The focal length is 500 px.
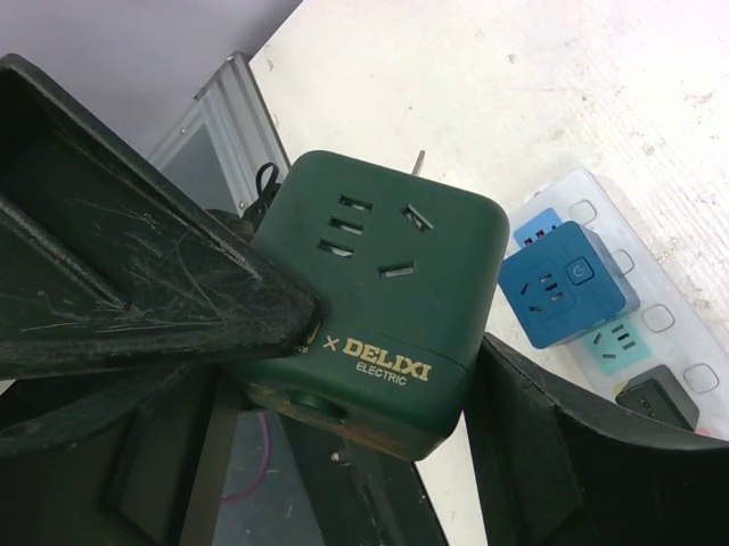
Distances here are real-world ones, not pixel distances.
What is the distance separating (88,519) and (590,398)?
0.080 metres

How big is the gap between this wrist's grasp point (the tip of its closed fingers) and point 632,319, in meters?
0.247

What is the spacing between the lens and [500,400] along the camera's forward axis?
8.7cm

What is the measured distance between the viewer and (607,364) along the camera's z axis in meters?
0.327

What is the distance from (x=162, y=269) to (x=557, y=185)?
0.307 meters

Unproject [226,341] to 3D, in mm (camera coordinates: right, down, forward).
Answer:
(-28, 14, 101)

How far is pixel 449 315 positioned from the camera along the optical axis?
0.113m

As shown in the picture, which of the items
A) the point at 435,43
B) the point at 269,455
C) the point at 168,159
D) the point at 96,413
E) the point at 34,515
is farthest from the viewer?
the point at 168,159

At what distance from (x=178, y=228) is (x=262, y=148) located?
18.94 inches

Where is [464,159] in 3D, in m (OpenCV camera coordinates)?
(0.086, -0.098, 0.427)

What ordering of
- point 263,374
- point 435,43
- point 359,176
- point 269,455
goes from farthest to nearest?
point 269,455
point 435,43
point 359,176
point 263,374

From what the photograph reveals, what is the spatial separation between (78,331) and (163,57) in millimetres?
575

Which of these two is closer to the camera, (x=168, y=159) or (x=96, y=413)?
(x=96, y=413)

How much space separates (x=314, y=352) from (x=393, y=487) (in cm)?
38.6

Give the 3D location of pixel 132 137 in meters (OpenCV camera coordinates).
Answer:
(-0.317, -0.186, 0.670)

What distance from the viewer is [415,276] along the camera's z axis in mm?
116

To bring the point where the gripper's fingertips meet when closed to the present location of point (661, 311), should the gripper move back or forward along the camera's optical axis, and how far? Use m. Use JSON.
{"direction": "forward", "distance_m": 0.161}

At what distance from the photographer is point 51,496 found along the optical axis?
50mm

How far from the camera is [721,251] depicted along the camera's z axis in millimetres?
319

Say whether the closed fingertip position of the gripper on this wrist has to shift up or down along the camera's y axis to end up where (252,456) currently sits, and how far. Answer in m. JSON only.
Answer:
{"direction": "down", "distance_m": 0.190}

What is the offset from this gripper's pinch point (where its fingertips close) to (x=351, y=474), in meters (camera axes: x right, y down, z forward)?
(-0.009, 0.177, 0.326)

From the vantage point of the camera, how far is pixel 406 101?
463 mm

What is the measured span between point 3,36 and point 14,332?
538 mm

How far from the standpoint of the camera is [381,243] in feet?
0.393

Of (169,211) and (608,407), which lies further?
(169,211)

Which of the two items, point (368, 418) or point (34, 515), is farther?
point (368, 418)

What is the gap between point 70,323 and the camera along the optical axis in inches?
4.04
